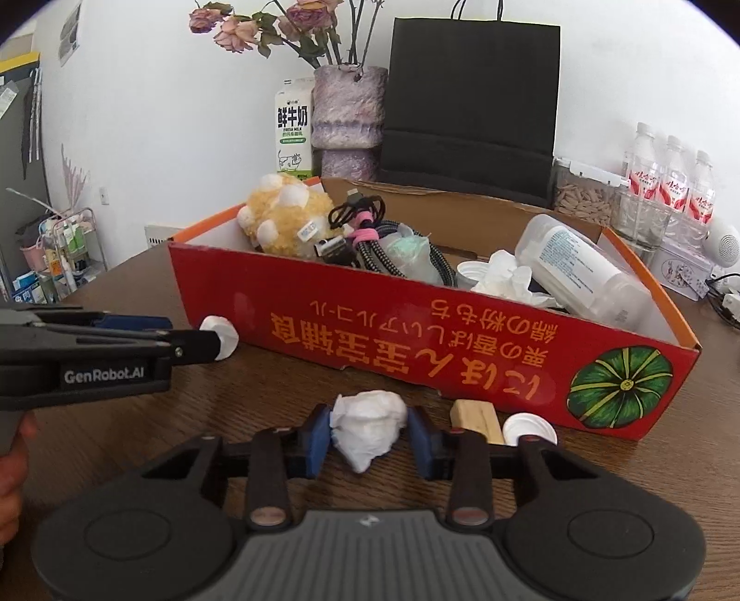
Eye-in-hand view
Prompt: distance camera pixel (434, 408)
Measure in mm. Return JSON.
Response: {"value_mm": 180}

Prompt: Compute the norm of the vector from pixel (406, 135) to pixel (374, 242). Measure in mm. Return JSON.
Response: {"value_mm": 332}

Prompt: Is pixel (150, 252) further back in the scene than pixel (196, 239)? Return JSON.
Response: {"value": true}

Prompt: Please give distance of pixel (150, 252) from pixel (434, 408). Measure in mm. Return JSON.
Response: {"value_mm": 410}

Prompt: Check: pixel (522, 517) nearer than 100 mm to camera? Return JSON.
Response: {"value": true}

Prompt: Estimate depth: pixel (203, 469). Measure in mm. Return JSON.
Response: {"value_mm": 68}

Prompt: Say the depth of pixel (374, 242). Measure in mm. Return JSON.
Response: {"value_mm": 217}

